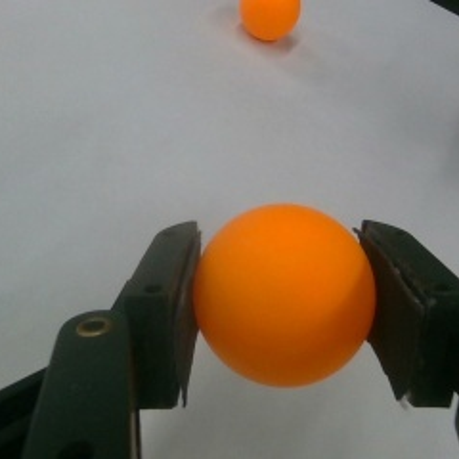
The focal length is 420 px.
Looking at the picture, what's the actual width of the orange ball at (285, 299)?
~35 mm
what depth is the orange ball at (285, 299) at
~67 mm
